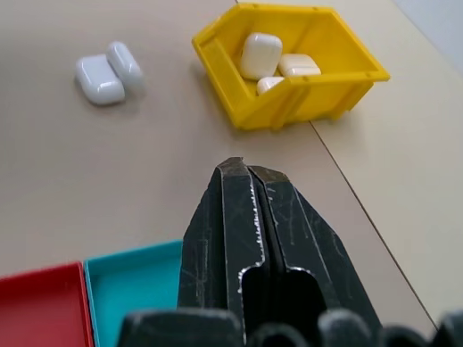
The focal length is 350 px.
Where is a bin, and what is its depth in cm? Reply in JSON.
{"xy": [288, 99], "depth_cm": 32.4}
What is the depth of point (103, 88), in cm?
30.6
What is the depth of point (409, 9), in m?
0.632
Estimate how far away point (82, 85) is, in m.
0.309
